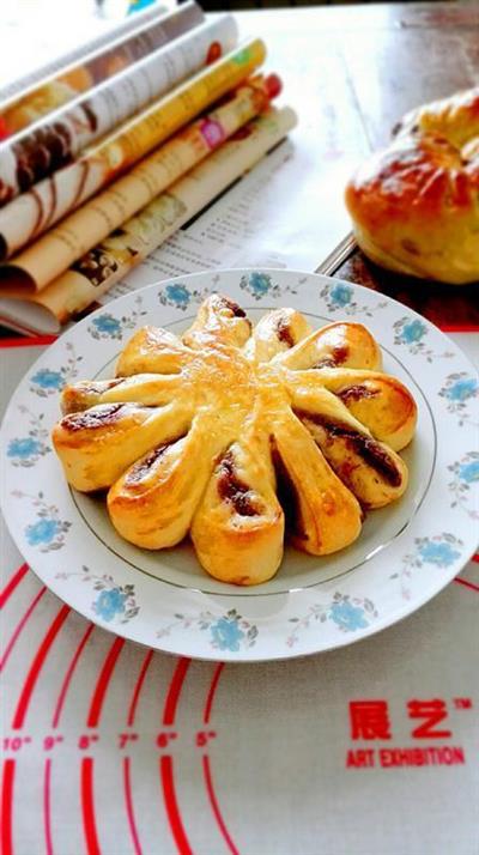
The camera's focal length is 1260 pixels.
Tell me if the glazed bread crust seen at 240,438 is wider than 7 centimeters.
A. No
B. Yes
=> B
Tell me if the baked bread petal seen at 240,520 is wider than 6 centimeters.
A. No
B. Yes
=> A
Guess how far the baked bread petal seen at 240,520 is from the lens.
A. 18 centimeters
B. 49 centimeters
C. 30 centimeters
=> B
